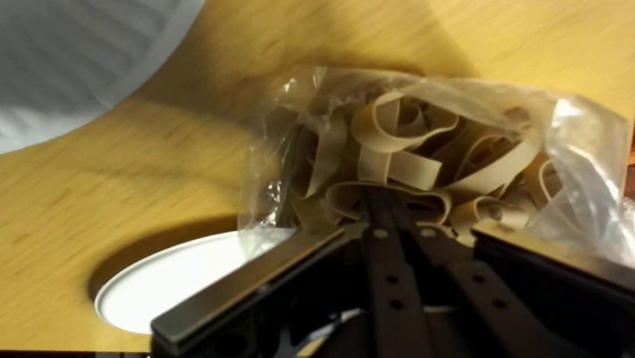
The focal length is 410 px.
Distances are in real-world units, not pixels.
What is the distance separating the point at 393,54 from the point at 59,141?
13.7cm

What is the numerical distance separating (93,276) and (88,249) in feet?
0.12

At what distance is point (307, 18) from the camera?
145 mm

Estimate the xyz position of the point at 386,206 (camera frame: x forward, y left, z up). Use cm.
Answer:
(15.1, -2.5, -1.0)

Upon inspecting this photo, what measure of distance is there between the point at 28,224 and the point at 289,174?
0.423 feet

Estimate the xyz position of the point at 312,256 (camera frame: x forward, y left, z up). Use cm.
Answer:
(10.8, 0.1, -2.0)

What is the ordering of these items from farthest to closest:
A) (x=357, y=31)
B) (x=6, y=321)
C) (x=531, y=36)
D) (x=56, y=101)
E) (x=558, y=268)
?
1. (x=6, y=321)
2. (x=531, y=36)
3. (x=357, y=31)
4. (x=56, y=101)
5. (x=558, y=268)

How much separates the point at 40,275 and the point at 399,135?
0.22 metres

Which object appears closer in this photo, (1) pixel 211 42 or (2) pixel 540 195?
(1) pixel 211 42

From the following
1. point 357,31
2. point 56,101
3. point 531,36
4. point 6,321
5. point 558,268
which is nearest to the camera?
point 558,268

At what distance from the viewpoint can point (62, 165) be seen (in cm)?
17.1

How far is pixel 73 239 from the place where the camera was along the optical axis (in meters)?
0.22

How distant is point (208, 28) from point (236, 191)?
3.98 inches

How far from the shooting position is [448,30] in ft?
0.55

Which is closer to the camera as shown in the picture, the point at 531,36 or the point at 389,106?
the point at 389,106

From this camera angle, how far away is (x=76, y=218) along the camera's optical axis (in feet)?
0.66

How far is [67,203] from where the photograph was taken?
0.19 metres

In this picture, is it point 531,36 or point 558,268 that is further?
point 531,36

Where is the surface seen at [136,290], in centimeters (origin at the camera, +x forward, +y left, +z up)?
(25.3, 11.1, -6.8)

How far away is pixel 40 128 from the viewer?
0.14 meters

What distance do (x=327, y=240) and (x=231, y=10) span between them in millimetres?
81

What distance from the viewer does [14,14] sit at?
0.11m

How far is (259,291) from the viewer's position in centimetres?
9.3
